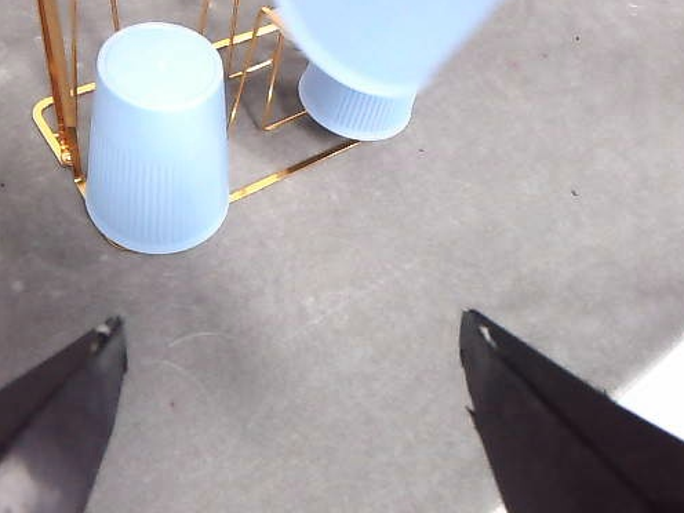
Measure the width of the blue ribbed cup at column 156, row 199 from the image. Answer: approx. 66mm
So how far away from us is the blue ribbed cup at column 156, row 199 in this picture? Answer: approx. 319mm
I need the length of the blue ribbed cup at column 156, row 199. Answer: approx. 126mm
